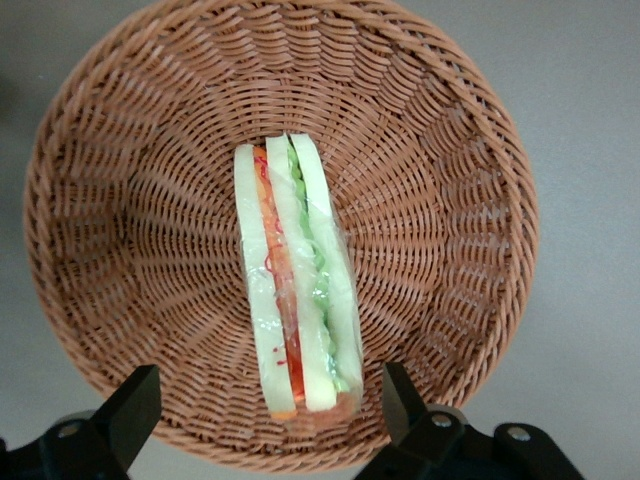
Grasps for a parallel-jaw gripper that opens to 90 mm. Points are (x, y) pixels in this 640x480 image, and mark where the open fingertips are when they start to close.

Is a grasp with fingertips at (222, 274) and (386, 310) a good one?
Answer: Yes

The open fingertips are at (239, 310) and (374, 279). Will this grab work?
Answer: Yes

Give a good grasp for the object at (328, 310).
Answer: [[235, 304], [373, 275]]

